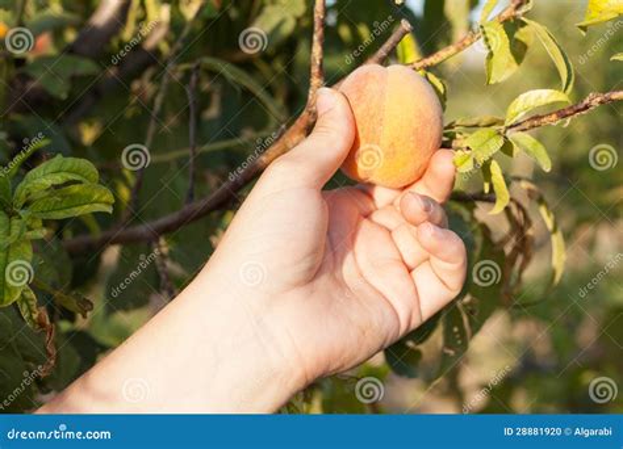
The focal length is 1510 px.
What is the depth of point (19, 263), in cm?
70.1
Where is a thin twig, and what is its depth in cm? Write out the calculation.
Position in the image: (192, 131)
Opposite edges: (191, 201), (196, 63)
Span in pixels = √((196 − 191)² + (201 − 63)²) = 138 px
True span ≈ 7.8 cm
Depth = focal length × true span ÷ span in pixels = 1510 × 7.8 ÷ 138 = 85.3 cm
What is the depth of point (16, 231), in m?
0.701
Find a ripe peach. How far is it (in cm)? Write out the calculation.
Position in the image: (391, 125)
Opposite edges: (391, 66), (393, 188)
Span in pixels = √((393 − 391)² + (188 − 66)²) = 122 px
True span ≈ 6.3 cm
Depth = focal length × true span ÷ span in pixels = 1510 × 6.3 ÷ 122 = 78.0 cm
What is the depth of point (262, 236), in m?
0.766
